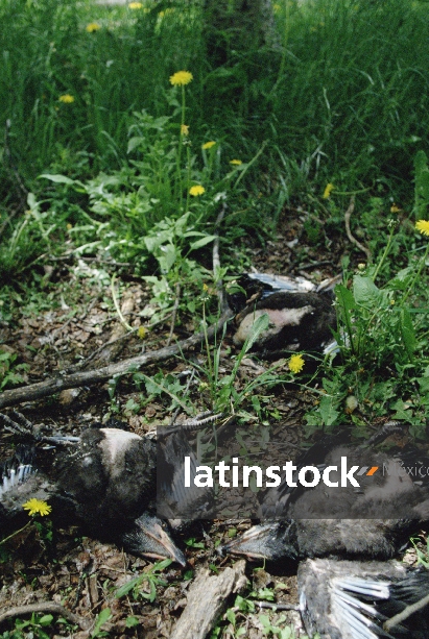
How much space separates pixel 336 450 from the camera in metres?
1.60

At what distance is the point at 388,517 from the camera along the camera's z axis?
1.43 meters

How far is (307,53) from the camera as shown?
10.6ft

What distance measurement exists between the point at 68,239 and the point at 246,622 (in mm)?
1957

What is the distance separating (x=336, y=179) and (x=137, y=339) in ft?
4.50

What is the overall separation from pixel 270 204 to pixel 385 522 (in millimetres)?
1662

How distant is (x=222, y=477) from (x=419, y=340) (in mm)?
891

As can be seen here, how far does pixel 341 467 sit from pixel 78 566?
833 millimetres

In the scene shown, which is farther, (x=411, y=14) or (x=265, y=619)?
(x=411, y=14)

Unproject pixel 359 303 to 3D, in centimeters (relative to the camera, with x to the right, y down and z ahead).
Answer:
(52, -5, 178)

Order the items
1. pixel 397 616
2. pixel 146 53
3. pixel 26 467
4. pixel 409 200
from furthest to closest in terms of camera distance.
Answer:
1. pixel 146 53
2. pixel 409 200
3. pixel 26 467
4. pixel 397 616

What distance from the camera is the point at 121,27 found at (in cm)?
367

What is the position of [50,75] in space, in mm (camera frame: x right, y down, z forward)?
(-999, -1488, 3100)

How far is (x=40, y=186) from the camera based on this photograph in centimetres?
274

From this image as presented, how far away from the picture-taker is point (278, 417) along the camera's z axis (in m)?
1.74

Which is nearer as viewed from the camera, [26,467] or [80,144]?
[26,467]

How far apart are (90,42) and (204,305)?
2502mm

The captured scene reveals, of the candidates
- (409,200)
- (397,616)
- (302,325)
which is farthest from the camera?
(409,200)

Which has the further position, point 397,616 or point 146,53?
point 146,53

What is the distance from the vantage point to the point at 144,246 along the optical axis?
2364 mm

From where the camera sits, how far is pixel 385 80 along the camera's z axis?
297 centimetres

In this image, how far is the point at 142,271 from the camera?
238cm

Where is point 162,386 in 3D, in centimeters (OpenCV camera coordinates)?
(-19, 24, 181)
